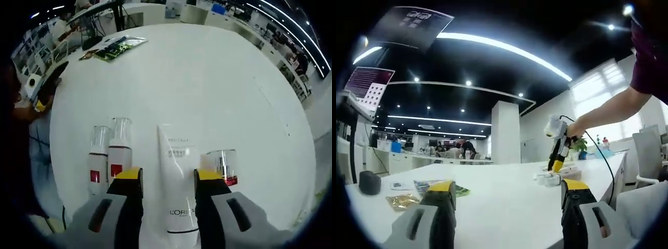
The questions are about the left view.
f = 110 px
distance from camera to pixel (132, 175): 3.4 inches
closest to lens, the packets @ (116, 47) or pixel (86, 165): Pixel (86, 165)
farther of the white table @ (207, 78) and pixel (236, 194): The white table @ (207, 78)
